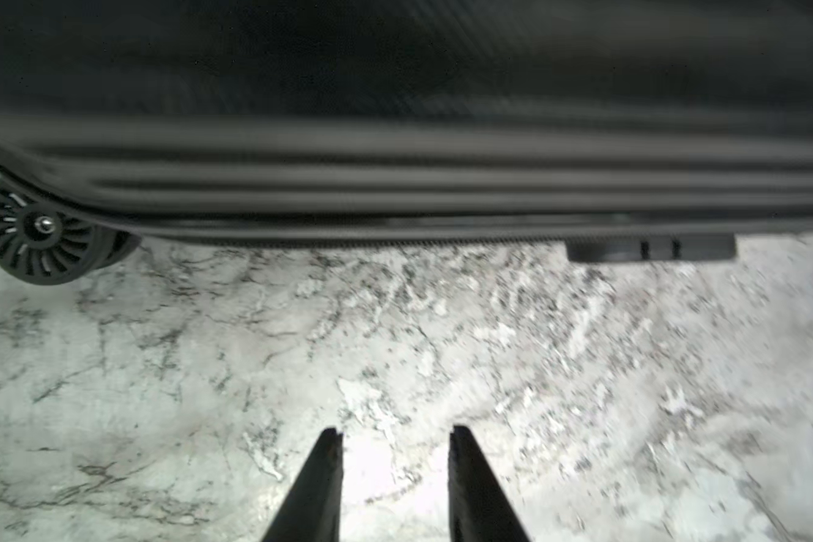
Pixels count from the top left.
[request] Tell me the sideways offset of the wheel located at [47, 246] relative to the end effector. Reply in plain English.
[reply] The lateral offset of the wheel located at [47, 246] from the gripper fingertips is 15.5 centimeters to the left.
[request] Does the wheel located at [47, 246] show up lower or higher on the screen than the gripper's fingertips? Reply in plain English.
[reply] In the image, the wheel located at [47, 246] appears higher than the gripper's fingertips.
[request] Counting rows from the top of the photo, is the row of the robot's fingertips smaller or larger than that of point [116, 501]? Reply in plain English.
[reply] The row number is smaller for the robot's fingertips.
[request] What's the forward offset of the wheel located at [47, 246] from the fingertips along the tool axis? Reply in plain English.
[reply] The wheel located at [47, 246] lies ahead of the gripper tips, along the gripper axis, by 9.8 centimeters.
